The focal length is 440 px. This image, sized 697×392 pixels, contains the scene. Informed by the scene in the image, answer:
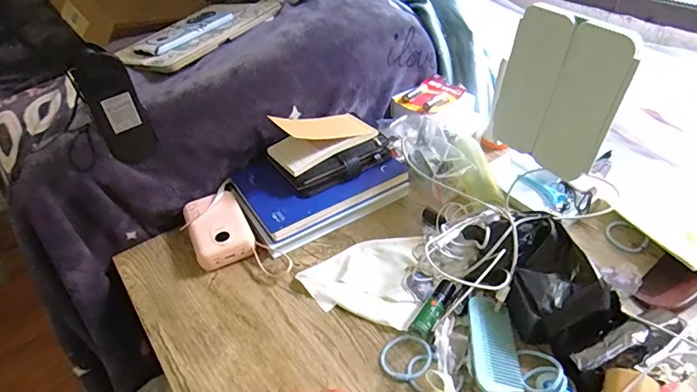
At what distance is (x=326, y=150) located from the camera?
57.9 centimetres

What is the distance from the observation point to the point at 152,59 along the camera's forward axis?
0.671m

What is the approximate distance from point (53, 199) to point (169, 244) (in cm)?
14.5

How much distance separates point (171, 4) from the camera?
122.3 centimetres

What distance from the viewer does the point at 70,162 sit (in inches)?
18.68

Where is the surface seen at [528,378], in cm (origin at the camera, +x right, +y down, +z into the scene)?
(16.7, 17.0, 41.3)

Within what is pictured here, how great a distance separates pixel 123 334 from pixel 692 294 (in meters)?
0.677

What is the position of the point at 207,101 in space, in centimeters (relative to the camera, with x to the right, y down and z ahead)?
(-17.7, -11.8, 55.7)

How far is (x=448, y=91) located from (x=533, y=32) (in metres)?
0.257

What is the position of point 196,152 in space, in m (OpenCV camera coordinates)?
(-0.196, -0.056, 0.571)

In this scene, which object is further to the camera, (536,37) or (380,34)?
(380,34)

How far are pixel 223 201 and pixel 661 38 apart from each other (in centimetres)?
112.1

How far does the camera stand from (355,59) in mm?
658

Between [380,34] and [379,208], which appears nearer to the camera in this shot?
[379,208]

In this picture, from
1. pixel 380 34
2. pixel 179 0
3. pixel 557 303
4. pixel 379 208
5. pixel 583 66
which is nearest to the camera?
pixel 557 303

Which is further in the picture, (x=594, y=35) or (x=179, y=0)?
(x=179, y=0)

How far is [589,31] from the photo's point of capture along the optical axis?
17.74 inches

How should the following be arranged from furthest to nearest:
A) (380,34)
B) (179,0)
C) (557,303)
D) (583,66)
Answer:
1. (179,0)
2. (380,34)
3. (583,66)
4. (557,303)

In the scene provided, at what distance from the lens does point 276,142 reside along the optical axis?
0.617m

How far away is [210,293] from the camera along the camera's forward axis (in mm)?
516

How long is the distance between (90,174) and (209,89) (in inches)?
6.65

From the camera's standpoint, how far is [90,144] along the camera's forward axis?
18.91 inches

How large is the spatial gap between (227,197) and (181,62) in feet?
0.761
